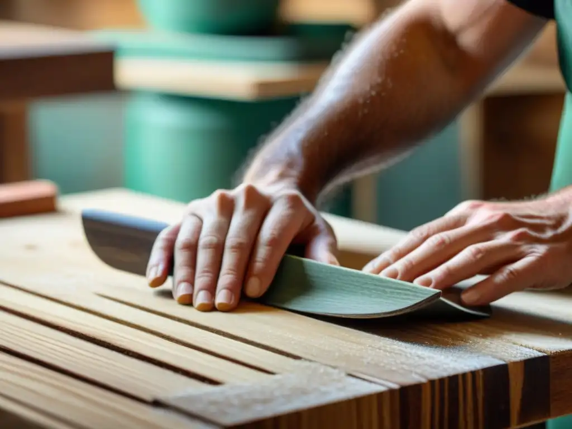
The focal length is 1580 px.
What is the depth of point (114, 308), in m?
1.346
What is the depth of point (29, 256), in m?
1.488
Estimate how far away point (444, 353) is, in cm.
125.2
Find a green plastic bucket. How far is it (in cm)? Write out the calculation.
Position in the image: (192, 141)
Endpoints: (124, 160), (297, 100)
Apparent size = √((297 − 124)² + (160 − 100)²) = 183 px
Real size ≈ 27.0 cm
Distance from the camera = focal length × real size / apparent size = 1580 × 27.0 / 183 = 233.1 cm
